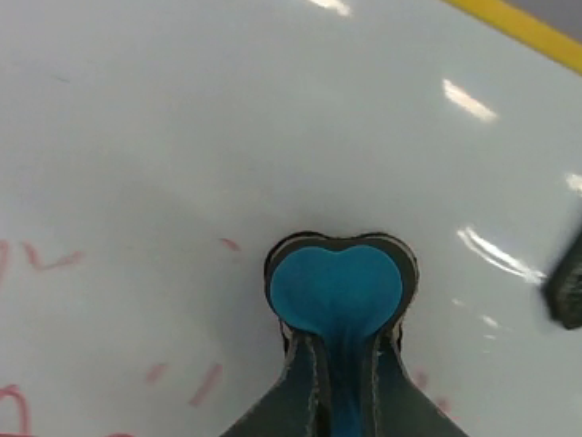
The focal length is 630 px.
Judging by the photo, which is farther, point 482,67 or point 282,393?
point 482,67

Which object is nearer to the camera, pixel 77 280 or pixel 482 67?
pixel 482 67

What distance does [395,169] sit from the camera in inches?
6.08

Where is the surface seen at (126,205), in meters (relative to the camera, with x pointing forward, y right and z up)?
(0.174, -0.044, 0.003)

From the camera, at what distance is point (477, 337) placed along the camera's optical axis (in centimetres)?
16.4

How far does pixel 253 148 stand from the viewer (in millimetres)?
162

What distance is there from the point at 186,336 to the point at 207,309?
1.0 centimetres

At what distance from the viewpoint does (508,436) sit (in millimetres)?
170

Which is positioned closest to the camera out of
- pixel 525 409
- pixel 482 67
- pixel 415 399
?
pixel 415 399

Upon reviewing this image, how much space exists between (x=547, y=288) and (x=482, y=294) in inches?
0.68

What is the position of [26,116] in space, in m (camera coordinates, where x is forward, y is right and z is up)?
(0.172, -0.068, 0.026)

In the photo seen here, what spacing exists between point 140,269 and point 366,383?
89 millimetres

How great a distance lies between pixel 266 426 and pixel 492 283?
0.091 metres

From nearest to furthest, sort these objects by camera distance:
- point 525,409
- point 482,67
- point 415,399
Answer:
1. point 415,399
2. point 482,67
3. point 525,409

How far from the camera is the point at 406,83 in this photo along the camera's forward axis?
15.0 centimetres

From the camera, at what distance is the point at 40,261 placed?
18.0cm

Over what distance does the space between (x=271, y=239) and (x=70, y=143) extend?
58mm

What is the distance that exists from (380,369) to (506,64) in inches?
3.18

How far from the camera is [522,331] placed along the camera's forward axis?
0.534ft

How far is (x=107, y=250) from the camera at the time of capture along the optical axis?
17.8 centimetres

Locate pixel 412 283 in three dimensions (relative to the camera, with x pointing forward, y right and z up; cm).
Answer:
(13.8, 2.7, -1.5)

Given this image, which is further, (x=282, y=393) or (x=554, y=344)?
(x=554, y=344)

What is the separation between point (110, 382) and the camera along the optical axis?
186mm
